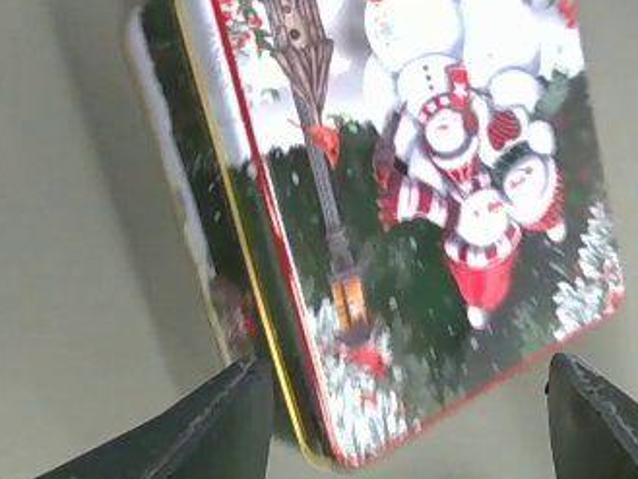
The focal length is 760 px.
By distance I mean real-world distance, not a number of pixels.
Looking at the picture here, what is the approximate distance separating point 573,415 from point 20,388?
0.195m

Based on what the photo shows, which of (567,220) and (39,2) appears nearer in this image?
(39,2)

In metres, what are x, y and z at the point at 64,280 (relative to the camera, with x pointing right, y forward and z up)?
(-0.084, 0.264, -0.014)

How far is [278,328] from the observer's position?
0.245 meters

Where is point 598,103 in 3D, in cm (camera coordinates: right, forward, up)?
(15.5, 40.9, 7.5)

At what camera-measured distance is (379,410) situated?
25.5 centimetres

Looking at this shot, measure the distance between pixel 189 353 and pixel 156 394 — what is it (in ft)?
0.061

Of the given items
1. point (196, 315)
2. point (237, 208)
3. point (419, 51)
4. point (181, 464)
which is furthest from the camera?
point (196, 315)

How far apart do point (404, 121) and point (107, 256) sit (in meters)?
0.112

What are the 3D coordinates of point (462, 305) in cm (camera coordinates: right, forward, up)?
(5.3, 27.3, -2.4)

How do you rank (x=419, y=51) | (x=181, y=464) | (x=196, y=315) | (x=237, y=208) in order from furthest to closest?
(x=196, y=315) → (x=419, y=51) → (x=237, y=208) → (x=181, y=464)

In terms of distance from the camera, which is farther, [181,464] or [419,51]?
[419,51]

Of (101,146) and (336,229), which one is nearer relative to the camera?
(336,229)

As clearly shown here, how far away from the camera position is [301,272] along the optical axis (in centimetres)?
23.8

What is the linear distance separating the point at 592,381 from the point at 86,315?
191mm

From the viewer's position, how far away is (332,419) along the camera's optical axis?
0.805 ft

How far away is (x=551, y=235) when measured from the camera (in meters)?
0.299

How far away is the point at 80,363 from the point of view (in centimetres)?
26.6

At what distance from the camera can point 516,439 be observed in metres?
0.377

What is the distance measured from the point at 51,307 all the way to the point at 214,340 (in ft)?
0.195

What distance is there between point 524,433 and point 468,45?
20.8 cm

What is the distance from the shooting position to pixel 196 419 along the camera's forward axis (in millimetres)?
110

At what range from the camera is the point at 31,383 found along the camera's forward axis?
0.258 m
